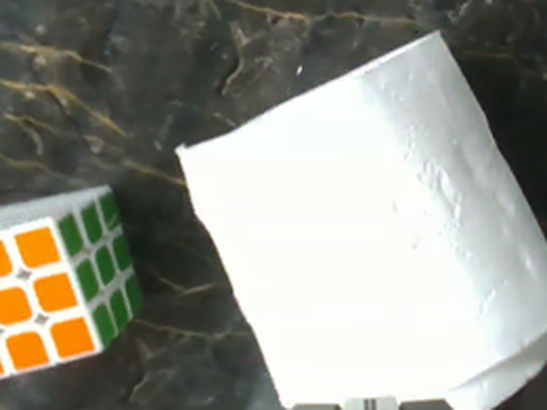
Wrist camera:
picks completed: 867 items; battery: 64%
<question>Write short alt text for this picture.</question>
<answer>A puzzle cube beside a wrinkled white item on a dark veined surface.</answer>
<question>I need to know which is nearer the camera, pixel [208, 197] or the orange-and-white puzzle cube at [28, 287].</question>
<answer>Pixel [208, 197] is the nearer one.</answer>
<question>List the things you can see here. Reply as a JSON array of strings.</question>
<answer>["puzzle cube", "white crumpled sheet-like item", "dark marble-patterned surface", "part of a gripper"]</answer>
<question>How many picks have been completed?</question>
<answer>867 items have been picked so far.</answer>
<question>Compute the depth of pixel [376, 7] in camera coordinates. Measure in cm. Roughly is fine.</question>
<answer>Pixel [376, 7] sits about 37 centimeters away.</answer>
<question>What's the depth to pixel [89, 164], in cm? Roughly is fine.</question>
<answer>The depth is 40 centimeters.</answer>
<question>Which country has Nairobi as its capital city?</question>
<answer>Nairobi is the capital of Kenya.</answer>
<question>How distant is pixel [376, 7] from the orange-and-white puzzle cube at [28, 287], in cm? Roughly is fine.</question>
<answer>17 centimeters or so.</answer>
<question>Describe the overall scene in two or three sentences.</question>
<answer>A puzzle cube and a crumpled white sheet-like item rest on a dark, marble-patterned surface with golden veins. The cube is partly cut off at the left edge, and the white item takes up much of the right side. Part of what looks like a gripper shows at the bottom edge.</answer>
